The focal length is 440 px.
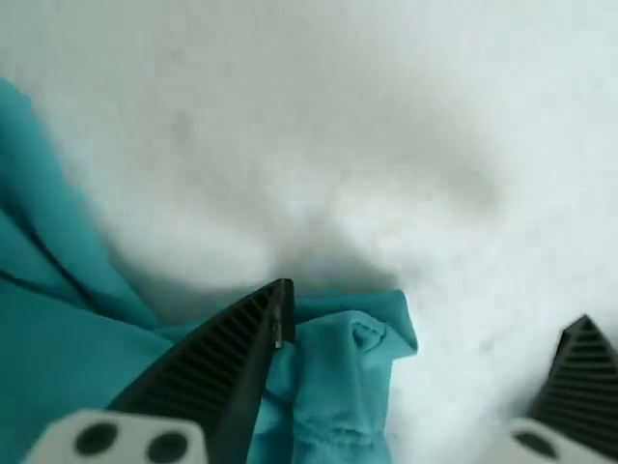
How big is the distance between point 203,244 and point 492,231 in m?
0.092

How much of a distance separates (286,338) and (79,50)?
9.7cm

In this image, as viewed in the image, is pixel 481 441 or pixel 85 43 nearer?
pixel 85 43

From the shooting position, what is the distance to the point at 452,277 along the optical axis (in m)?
0.144

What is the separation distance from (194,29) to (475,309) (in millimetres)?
123

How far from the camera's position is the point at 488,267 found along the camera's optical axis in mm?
143

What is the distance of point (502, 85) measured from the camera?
125 mm

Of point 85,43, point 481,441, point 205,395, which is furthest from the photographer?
point 481,441

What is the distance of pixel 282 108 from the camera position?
12.6cm

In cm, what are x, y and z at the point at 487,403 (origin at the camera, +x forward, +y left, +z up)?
(16.1, -6.7, -6.5)

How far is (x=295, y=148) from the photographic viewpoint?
0.130 m

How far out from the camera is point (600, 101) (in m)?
0.127

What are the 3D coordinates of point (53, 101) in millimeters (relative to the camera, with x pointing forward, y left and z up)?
(125, 71, 35)

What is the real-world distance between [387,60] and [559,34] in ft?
0.157

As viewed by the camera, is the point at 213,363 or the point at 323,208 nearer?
the point at 213,363

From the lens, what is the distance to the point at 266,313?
0.114 metres

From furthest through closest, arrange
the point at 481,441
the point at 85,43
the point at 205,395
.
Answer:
the point at 481,441
the point at 85,43
the point at 205,395

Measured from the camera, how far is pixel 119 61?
0.399 feet

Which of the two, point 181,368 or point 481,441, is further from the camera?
point 481,441

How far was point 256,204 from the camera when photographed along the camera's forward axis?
0.135m

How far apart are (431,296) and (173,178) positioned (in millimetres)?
91

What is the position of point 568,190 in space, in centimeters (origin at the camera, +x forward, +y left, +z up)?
(13.6, -8.1, 1.1)

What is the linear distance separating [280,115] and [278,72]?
0.039 feet
